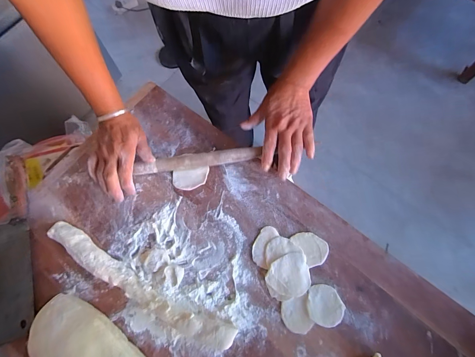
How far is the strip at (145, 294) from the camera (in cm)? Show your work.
Edge pixels: (47, 231), (231, 345)
Physical span ~ 33.2 cm
Span in pixels = sqrt((231 - 47)**2 + (345 - 231)**2) = 216 px
Focal length ~ 280 px
Distance = focal length * physical span / span in pixels = 280 * 33.2 / 216 = 43.0 cm
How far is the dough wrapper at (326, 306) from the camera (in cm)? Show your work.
Edge pixels: (326, 284), (326, 328)
Physical span ~ 6.5 cm
Span in pixels = 328 - 284 = 44 px
Distance = focal length * physical span / span in pixels = 280 * 6.5 / 44 = 41.4 cm
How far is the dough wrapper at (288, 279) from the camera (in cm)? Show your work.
Edge pixels: (265, 282), (309, 271)
Physical span ~ 7.0 cm
Span in pixels = sqrt((309 - 265)**2 + (282 - 271)**2) = 45 px
Distance = focal length * physical span / span in pixels = 280 * 7.0 / 45 = 43.6 cm
